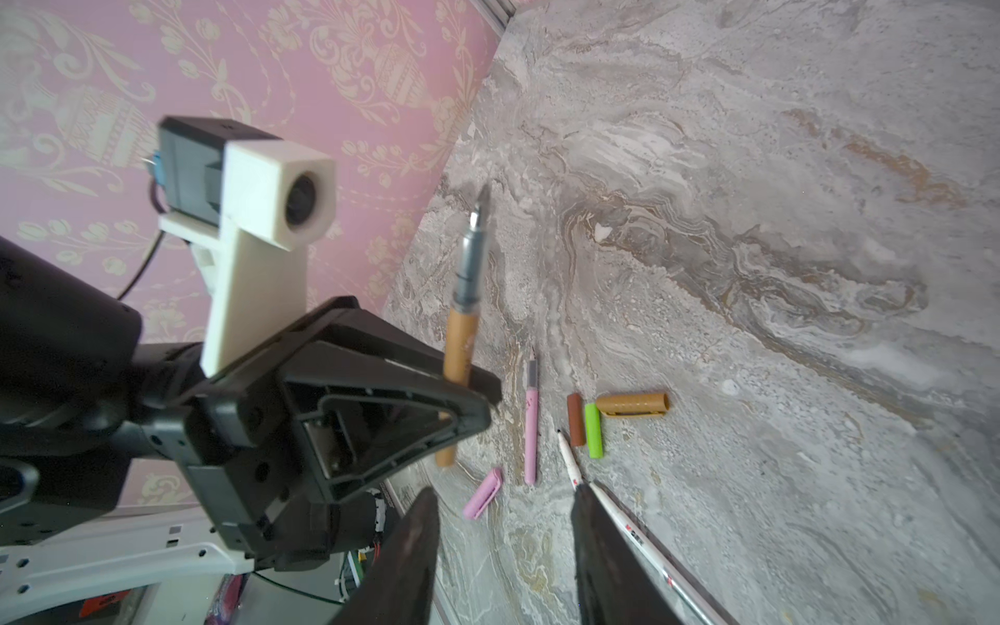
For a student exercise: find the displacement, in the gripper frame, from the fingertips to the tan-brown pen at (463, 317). Shift 1.5 centimetres to the left, 2.6 centimetres up and 5.3 centimetres forward.
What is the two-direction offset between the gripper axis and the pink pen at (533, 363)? The sideways and vertical offset from the gripper's axis to the pink pen at (533, 363) is 3.2 centimetres to the right and 12.5 centimetres down.
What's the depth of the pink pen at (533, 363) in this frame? Depth: 36.7 centimetres.
